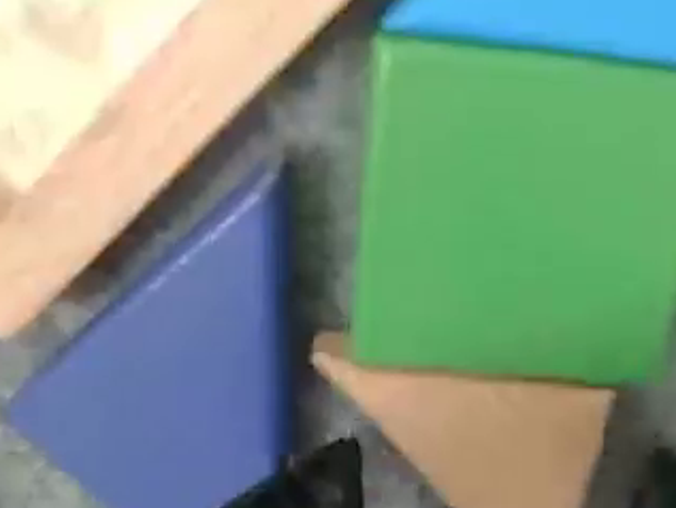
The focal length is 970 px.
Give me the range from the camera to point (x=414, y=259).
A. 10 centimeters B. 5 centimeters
A

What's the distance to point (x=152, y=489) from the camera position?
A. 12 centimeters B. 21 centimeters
A

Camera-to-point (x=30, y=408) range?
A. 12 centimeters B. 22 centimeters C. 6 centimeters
A

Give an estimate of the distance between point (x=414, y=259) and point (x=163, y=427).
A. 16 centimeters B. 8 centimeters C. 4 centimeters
C

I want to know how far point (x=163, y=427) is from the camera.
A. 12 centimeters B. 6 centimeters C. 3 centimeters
A

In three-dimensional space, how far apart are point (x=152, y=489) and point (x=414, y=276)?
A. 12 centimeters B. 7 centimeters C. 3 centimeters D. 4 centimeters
D

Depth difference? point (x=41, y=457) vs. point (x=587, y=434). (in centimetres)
2 centimeters

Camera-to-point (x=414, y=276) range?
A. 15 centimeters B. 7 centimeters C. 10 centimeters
C

